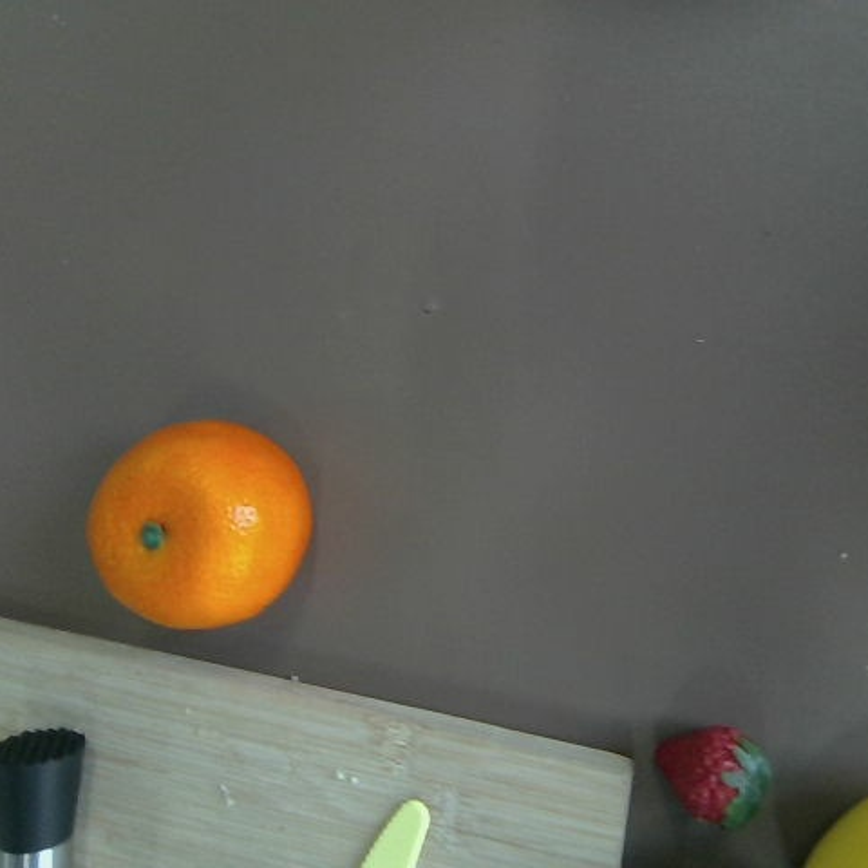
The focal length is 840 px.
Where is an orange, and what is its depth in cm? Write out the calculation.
Pixel: (199, 514)
Edges: (199, 422), (199, 628)
Apparent size = 628 − 422 = 206 px
True size ≈ 7.0 cm
Distance = focal length × true size / apparent size = 840 × 7.0 / 206 = 28.5 cm
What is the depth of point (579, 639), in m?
0.306
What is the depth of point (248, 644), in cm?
32.8
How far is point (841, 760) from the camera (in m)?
0.291
